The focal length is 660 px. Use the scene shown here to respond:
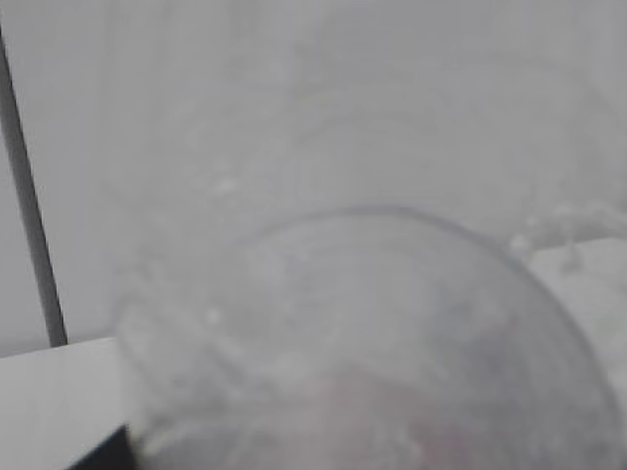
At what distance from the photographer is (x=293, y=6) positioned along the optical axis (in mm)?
321

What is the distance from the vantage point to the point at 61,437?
310 millimetres

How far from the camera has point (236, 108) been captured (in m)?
0.332

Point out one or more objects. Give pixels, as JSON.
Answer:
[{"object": "bottle", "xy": [390, 243]}]

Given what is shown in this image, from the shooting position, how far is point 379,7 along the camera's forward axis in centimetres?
33.1

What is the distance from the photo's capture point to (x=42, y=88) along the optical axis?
30.7cm

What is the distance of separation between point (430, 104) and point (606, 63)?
0.115 meters

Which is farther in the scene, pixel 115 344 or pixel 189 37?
pixel 115 344

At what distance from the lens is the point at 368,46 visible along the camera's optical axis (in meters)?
0.337

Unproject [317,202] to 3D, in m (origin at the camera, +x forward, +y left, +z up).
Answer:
(0.345, -0.002, 0.017)

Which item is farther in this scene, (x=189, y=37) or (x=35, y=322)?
(x=35, y=322)

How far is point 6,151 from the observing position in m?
0.316

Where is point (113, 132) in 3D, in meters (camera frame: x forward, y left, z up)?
(0.324, 0.096, 0.049)

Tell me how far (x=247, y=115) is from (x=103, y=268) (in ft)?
0.364

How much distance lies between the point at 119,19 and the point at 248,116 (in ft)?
0.242

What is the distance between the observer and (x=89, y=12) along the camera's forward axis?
29.7cm

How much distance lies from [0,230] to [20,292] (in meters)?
0.036
